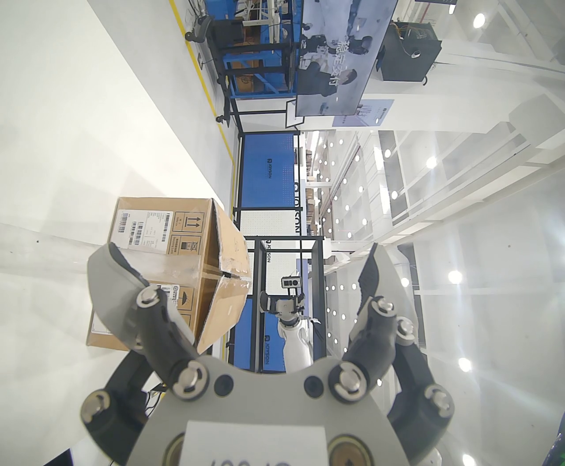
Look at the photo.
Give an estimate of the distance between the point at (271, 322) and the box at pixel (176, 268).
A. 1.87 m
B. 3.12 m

B.

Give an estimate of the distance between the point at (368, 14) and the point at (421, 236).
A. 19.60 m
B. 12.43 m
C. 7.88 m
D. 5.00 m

D.

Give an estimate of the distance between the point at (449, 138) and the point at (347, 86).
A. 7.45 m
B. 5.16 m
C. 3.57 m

C.

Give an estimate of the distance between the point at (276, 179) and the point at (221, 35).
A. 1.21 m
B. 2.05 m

B.

